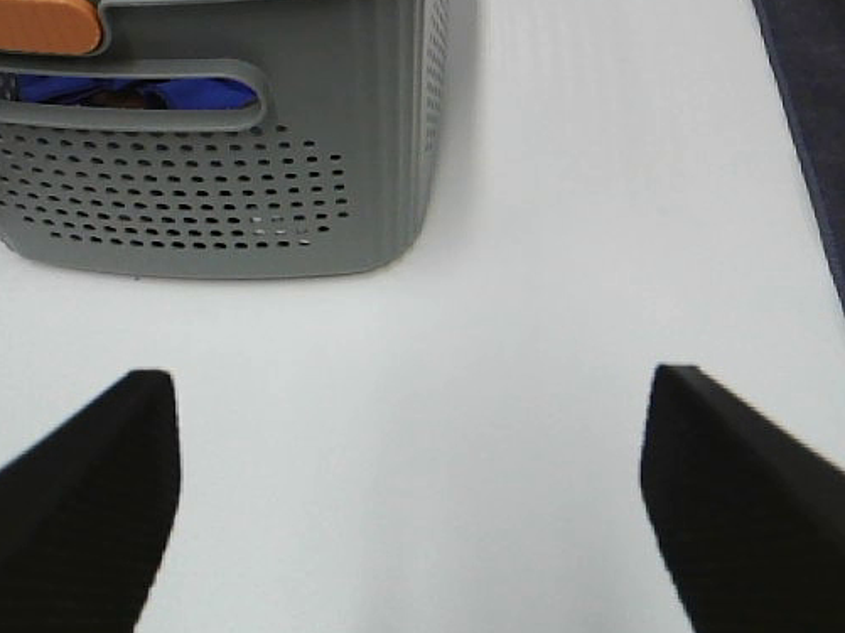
gripper lateral delta to the grey perforated basket at (211, 161) (m; use signs: + is right): -0.08
lens-to-grey perforated basket at (211, 161) distance (m): 0.36
